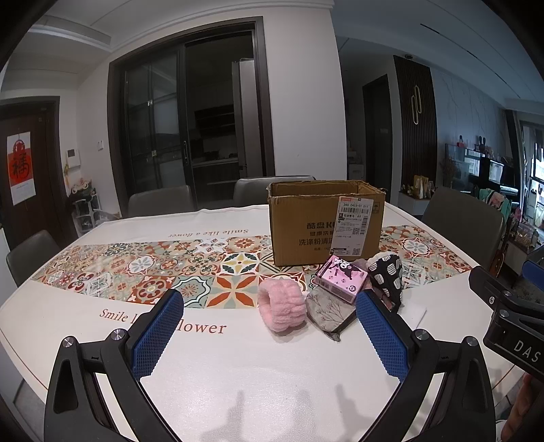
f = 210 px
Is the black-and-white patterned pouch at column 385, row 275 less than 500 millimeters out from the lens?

Yes

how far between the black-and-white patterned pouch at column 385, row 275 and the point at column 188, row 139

Approx. 1761 millimeters

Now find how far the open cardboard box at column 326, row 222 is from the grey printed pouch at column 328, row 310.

Approx. 168 millimeters

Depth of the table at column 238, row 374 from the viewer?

Approx. 211 millimeters

